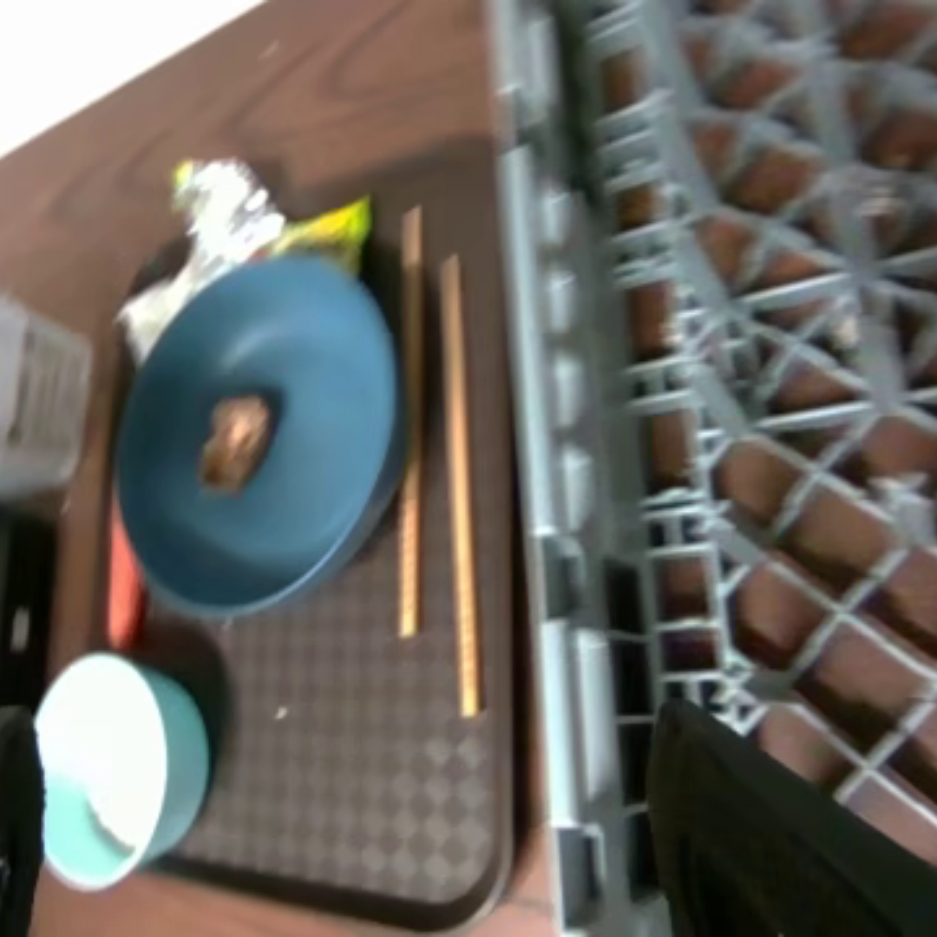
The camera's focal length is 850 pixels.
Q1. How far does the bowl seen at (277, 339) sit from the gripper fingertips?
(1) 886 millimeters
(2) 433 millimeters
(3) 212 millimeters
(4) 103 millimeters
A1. (2)

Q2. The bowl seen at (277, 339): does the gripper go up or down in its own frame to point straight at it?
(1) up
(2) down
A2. (2)

